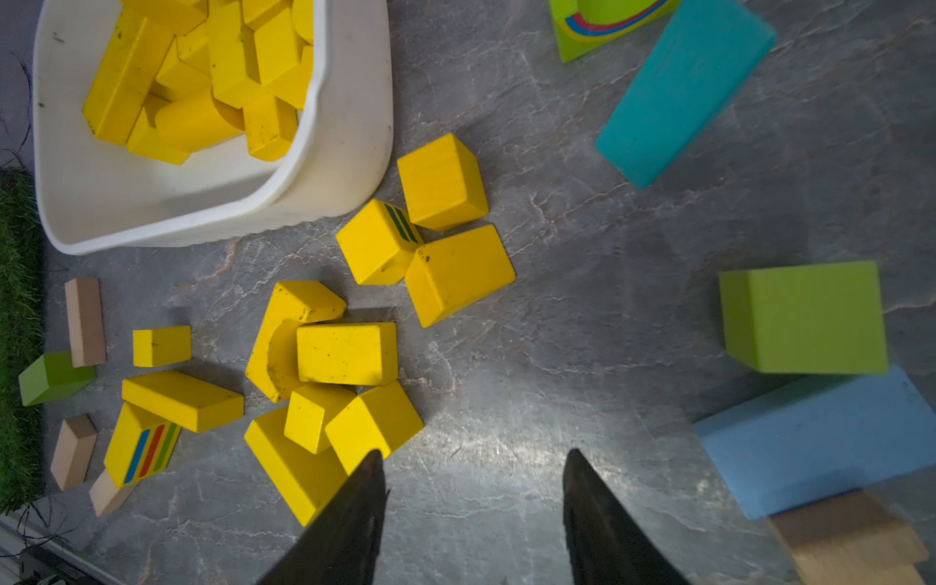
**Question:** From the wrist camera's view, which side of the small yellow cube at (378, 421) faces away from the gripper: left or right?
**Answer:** left

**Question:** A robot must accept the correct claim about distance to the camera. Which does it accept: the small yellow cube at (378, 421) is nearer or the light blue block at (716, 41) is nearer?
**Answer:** the light blue block is nearer

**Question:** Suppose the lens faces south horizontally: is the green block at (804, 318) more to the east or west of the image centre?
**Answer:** west

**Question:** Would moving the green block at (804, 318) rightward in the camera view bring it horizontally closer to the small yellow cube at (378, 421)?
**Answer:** no

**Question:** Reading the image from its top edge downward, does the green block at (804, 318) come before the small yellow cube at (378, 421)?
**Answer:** yes

